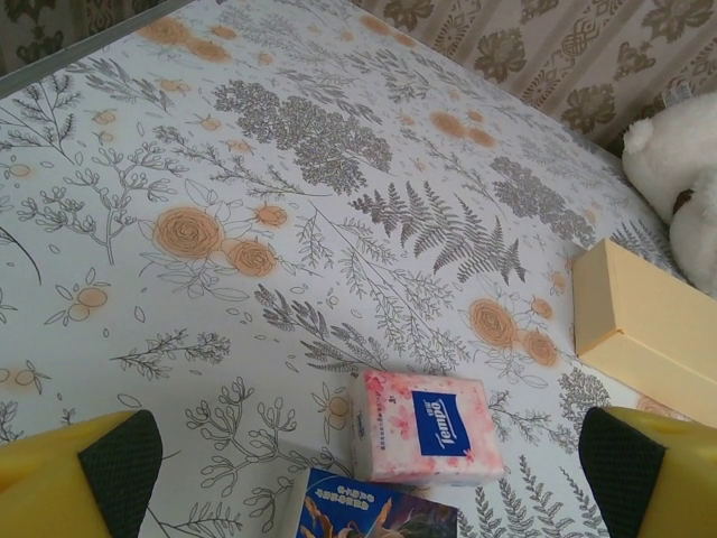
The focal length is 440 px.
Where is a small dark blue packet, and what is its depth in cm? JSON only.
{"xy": [375, 510], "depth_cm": 18.6}
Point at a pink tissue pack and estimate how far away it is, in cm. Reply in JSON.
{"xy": [424, 426], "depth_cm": 21.7}
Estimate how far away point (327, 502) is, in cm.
18.1
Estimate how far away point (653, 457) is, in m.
0.071
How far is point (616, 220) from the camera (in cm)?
48.1
